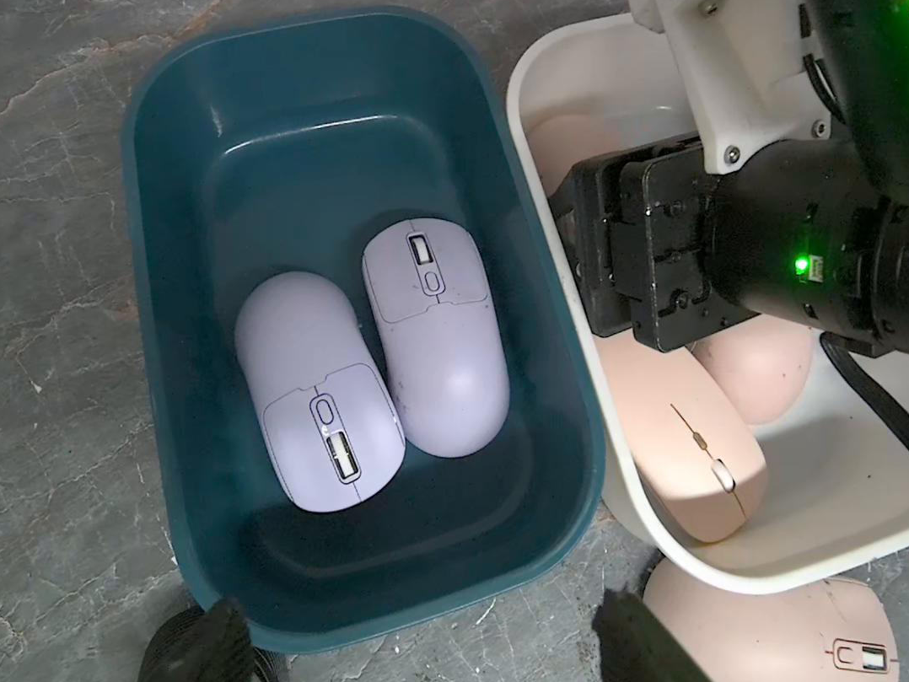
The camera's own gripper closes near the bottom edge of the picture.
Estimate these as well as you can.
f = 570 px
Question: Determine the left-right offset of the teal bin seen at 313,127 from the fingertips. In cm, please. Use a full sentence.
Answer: Relative to the jaws, the side-to-side position of the teal bin seen at 313,127 is 6.3 cm left.

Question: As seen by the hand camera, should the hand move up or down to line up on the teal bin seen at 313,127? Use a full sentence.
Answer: Going by the hand-eye camera, the hand must shift toward the teal bin seen at 313,127 up.

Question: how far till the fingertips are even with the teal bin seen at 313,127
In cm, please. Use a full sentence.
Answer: Depth-wise, along the approach, the teal bin seen at 313,127 lies in front of the fingers by 26.4 cm.

